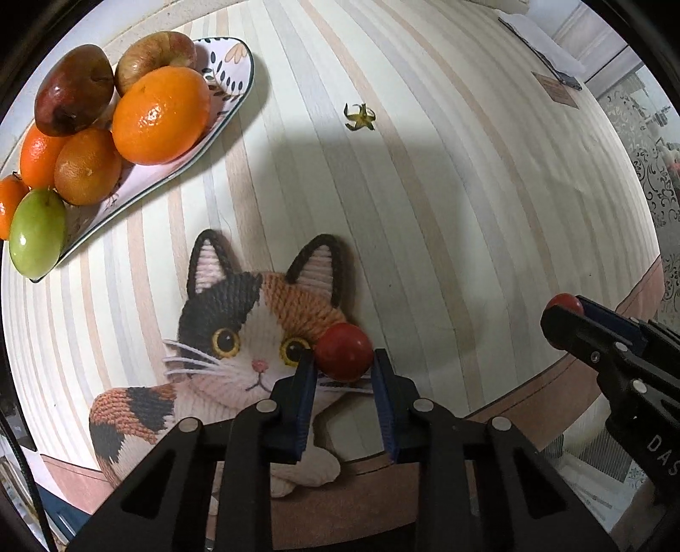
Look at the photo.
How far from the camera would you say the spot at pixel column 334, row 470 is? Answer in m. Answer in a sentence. Looking through the camera, the spot at pixel column 334, row 470 is about 0.127 metres away.
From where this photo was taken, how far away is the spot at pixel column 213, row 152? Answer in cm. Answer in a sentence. The distance between the lens and the spot at pixel column 213, row 152 is 13.6 centimetres.
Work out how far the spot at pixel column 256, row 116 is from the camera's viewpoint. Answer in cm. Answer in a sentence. Along the camera's viewing axis, the spot at pixel column 256, row 116 is 13.8 centimetres out.
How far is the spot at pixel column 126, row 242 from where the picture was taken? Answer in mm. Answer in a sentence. The spot at pixel column 126, row 242 has a depth from the camera of 130 millimetres.
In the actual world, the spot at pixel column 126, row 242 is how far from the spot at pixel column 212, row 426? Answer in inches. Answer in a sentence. The spot at pixel column 126, row 242 and the spot at pixel column 212, row 426 sit about 5.6 inches from each other.
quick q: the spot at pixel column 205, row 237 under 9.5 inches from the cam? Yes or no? yes
